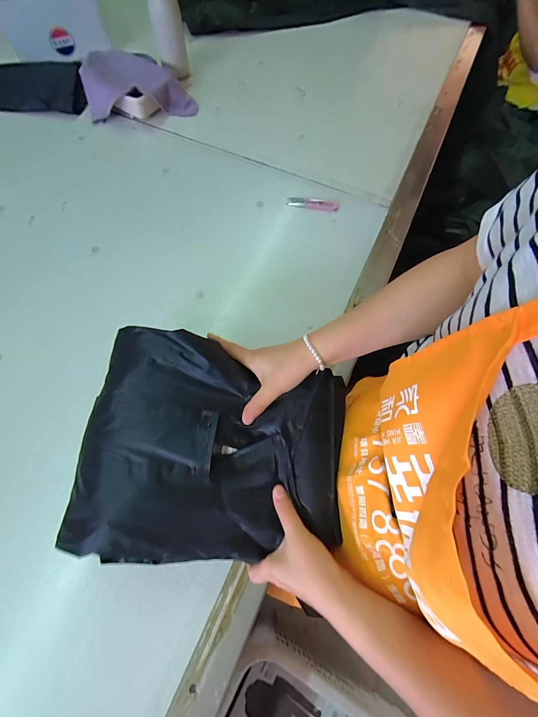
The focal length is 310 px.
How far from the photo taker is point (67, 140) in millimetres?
671

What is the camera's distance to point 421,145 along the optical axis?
69.9cm

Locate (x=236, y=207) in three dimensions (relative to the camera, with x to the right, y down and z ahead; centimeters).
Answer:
(-6.7, -31.0, 63.2)

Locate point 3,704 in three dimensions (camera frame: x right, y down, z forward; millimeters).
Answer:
(-291, 380, 336)

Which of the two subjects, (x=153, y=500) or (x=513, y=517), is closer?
(x=513, y=517)

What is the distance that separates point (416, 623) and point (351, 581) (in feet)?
0.192

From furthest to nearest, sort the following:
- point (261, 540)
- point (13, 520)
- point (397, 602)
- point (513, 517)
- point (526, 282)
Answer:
point (13, 520), point (261, 540), point (397, 602), point (526, 282), point (513, 517)

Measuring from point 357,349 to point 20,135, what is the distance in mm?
846

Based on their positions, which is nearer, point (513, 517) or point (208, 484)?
point (513, 517)

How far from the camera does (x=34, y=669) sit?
1.136 feet

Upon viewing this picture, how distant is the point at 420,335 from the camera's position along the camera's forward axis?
35.3 cm

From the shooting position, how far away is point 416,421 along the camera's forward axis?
0.235 metres

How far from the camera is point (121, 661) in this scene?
350mm

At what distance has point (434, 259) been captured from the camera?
13.39 inches

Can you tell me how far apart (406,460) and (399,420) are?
3.2 cm

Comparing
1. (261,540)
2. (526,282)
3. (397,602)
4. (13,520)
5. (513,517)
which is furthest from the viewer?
(13,520)

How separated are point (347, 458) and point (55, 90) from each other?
3.341 feet

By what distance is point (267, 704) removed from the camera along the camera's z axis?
2.564ft

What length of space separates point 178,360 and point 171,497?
150 mm

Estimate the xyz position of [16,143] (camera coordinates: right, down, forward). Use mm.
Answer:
(-526, -450, 639)

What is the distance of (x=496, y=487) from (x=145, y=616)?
0.407 meters

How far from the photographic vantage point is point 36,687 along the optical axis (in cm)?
34.3
